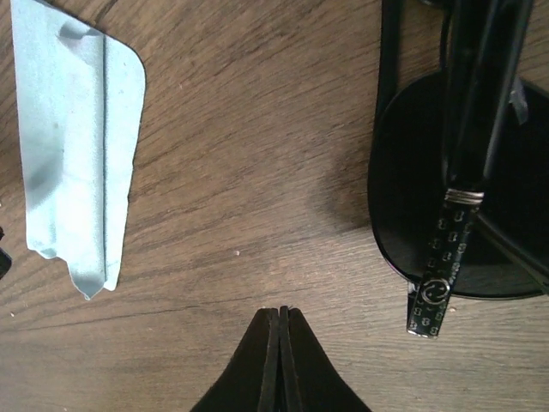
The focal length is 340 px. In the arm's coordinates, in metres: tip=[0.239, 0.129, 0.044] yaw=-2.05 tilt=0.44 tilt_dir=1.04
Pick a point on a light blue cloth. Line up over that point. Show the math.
Light blue cloth: at (79, 79)
Spot straight below the gripper: (318, 265)
Offset right in the picture ≈ -0.103 m
Offset up in the picture ≈ 0.063 m
Picture right, in the arm's axes = (cos(yaw), sin(yaw)) = (cos(-2.05), sin(-2.05)) = (-0.461, -0.887)
Picture up, in the arm's axes = (-sin(yaw), cos(yaw)) = (0.887, -0.461)
Move = offset right * picture right + offset up * picture up = -0.103 * (-0.461, -0.887) + 0.063 * (0.887, -0.461) = (0.103, 0.062) m
Target = tip + move = (0.239, 0.129) + (0.103, 0.062) = (0.342, 0.191) m
Length of the move = sqrt(0.103^2 + 0.062^2) = 0.120 m
Lined up already (within 0.02 m)? 0.120 >= 0.02, so no
